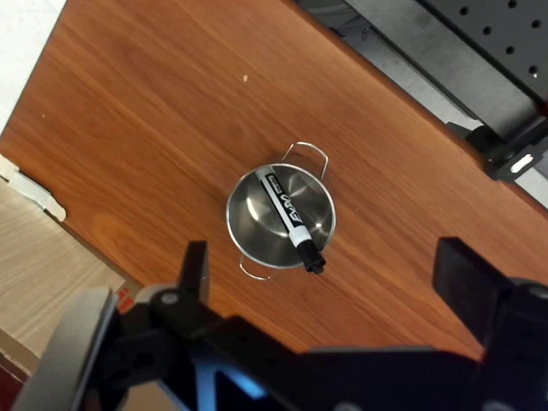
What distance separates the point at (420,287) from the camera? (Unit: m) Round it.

0.44m

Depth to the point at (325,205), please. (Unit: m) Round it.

0.38m

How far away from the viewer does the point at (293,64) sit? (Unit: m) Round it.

0.40m

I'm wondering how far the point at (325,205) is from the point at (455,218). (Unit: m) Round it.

0.13m

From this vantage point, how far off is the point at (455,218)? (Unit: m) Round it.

0.41m

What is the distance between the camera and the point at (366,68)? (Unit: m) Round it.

0.39m

